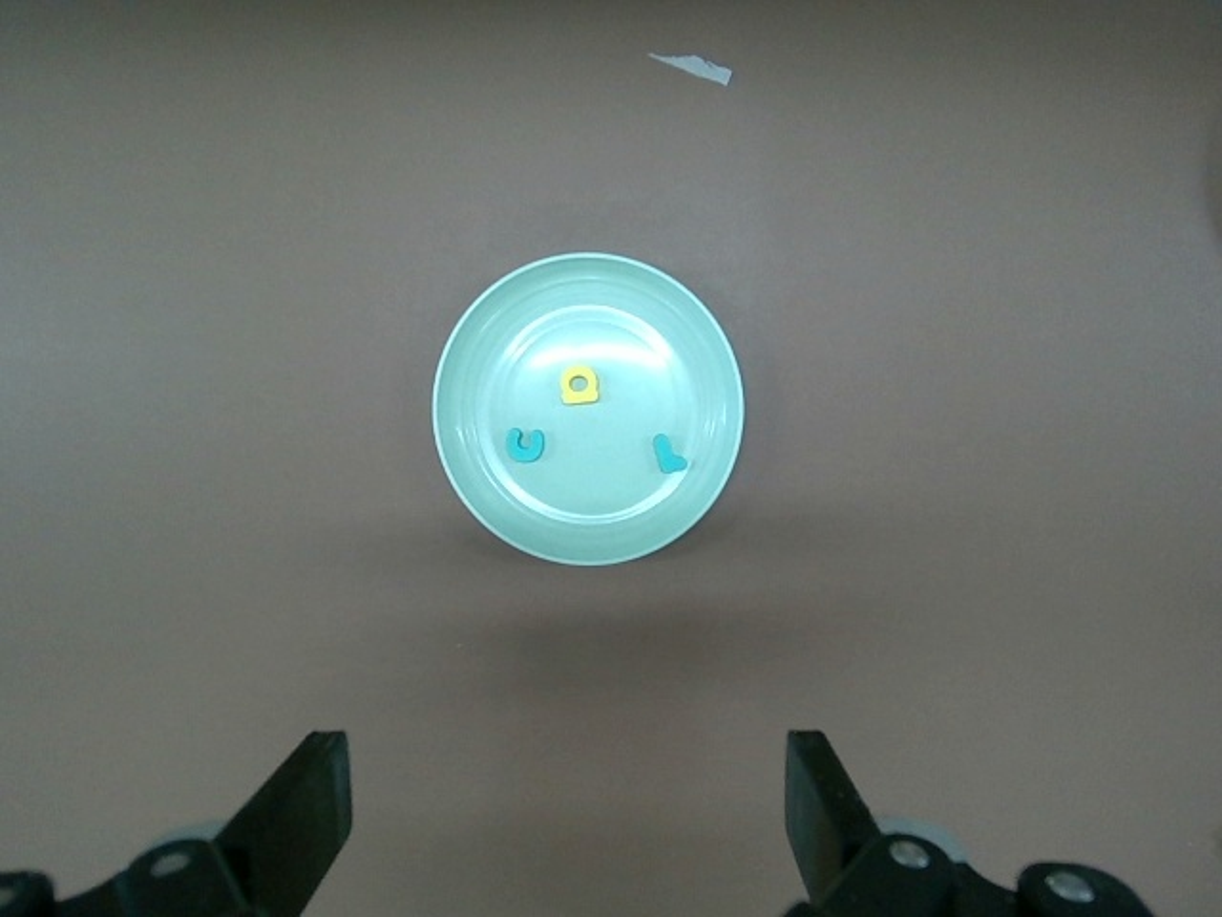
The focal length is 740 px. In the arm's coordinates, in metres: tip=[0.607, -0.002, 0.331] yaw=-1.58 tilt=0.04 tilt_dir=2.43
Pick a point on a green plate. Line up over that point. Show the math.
Green plate: at (575, 520)
Going straight down, the gripper lands at: (615, 500)
Offset right in the image ≈ -0.027 m
Offset up in the image ≈ -0.012 m
Image right, in the arm's axes = (cos(yaw), sin(yaw)) = (cos(-1.58), sin(-1.58)) = (-0.009, -1.000)
Image up, in the arm's axes = (-sin(yaw), cos(yaw)) = (1.000, -0.009)
Move = offset right * image right + offset up * image up = -0.027 * (-0.009, -1.000) + (-0.012) * (1.000, -0.009) = (-0.012, 0.027) m
Target = tip + move = (0.607, -0.002) + (-0.012, 0.027) = (0.595, 0.025) m
Distance to move = sqrt((-0.012)^2 + 0.027^2) = 0.030 m
Lined up already (within 0.02 m)? 0.030 >= 0.02, so no
